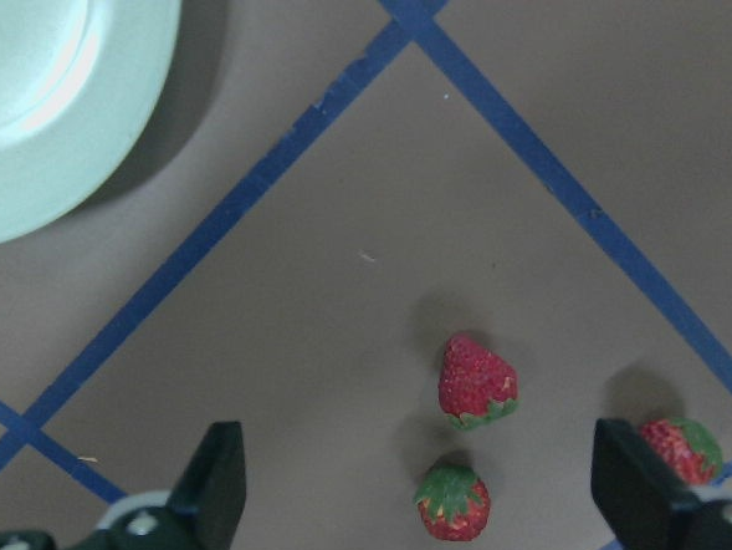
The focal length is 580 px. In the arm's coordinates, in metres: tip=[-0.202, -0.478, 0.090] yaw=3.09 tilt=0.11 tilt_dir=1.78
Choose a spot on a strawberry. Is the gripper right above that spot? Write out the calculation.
Strawberry: at (479, 391)
Where the gripper would land: (400, 328)
Offset right in the picture ≈ 0.029 m
Offset up in the picture ≈ -0.017 m
Picture right, in the arm's axes = (cos(yaw), sin(yaw)) = (cos(3.09), sin(3.09)) = (-0.999, 0.052)
Picture up, in the arm's axes = (-sin(yaw), cos(yaw)) = (-0.052, -0.999)
Move = offset right * picture right + offset up * picture up = 0.029 * (-0.999, 0.052) + (-0.017) * (-0.052, -0.999) = (-0.028, 0.018) m
New position = tip + move = (-0.202, -0.478) + (-0.028, 0.018) = (-0.230, -0.460) m
Distance to move = sqrt((-0.028)^2 + 0.018^2) = 0.033 m
Lined up (within 0.02 m)? 0.033 >= 0.02, so no
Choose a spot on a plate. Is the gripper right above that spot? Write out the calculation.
Plate: at (67, 74)
Where the gripper would land: (400, 328)
Offset right in the picture ≈ -0.113 m
Offset up in the picture ≈ 0.100 m
Picture right, in the arm's axes = (cos(yaw), sin(yaw)) = (cos(3.09), sin(3.09)) = (-0.999, 0.052)
Picture up, in the arm's axes = (-sin(yaw), cos(yaw)) = (-0.052, -0.999)
Move = offset right * picture right + offset up * picture up = -0.113 * (-0.999, 0.052) + 0.100 * (-0.052, -0.999) = (0.108, -0.106) m
New position = tip + move = (-0.202, -0.478) + (0.108, -0.106) = (-0.094, -0.584) m
Distance to move = sqrt(0.108^2 + (-0.106)^2) = 0.151 m
Lined up (within 0.02 m)? 0.151 >= 0.02, so no
